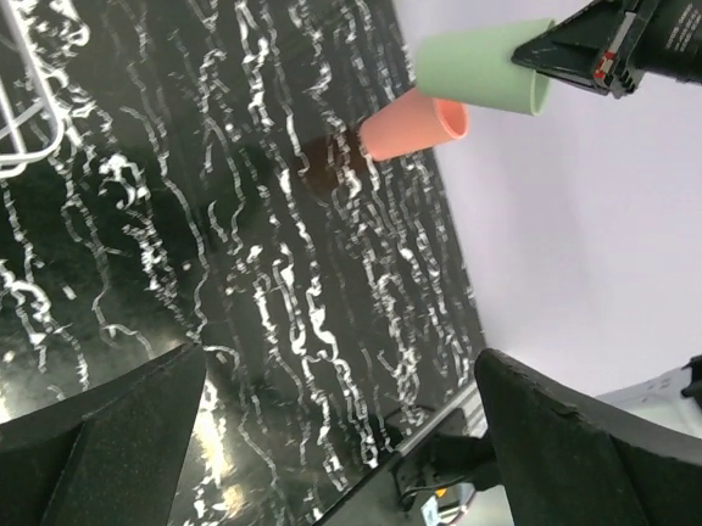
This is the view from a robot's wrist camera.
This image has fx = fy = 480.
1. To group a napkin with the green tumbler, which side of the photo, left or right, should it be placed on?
right
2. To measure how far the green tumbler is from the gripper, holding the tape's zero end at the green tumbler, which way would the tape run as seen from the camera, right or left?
left
